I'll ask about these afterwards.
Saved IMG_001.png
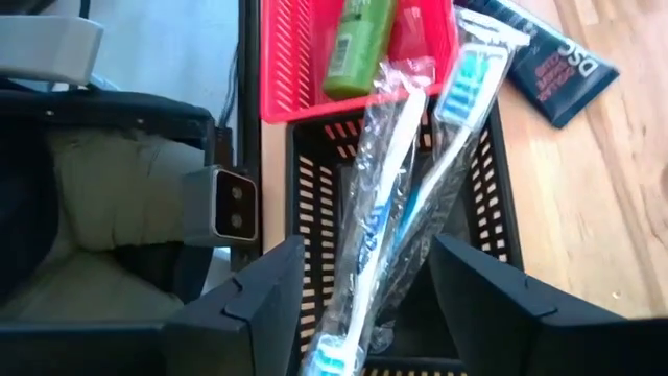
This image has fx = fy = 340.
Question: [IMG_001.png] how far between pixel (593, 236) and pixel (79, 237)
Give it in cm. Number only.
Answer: 65.6

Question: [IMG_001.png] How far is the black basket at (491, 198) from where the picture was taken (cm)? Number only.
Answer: 17.0

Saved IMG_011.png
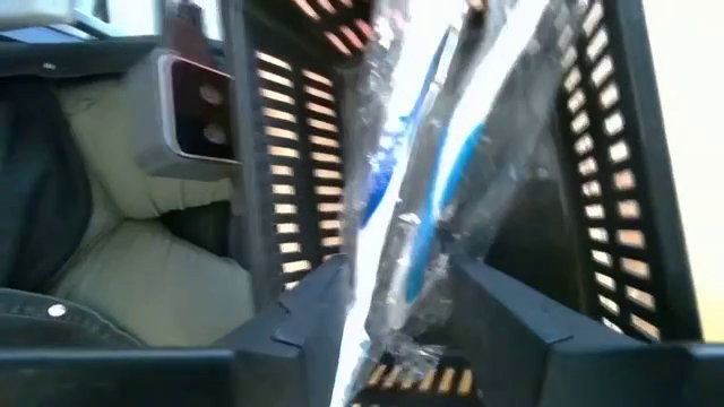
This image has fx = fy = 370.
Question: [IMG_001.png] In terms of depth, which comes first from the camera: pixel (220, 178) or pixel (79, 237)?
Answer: pixel (220, 178)

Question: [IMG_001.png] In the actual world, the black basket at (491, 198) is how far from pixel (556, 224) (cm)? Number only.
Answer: 5.4

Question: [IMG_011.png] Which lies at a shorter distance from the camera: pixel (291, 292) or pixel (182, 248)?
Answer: pixel (291, 292)

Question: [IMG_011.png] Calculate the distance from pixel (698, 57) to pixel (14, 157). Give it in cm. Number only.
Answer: 61.2

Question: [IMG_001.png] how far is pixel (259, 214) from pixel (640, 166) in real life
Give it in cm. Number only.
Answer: 23.5

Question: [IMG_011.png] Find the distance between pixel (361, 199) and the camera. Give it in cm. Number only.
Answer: 9.5

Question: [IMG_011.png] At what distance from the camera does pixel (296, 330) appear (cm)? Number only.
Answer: 6.2

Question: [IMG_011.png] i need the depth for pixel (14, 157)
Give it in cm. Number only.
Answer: 42.9

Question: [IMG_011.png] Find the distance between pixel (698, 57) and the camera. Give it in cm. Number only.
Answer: 11.2

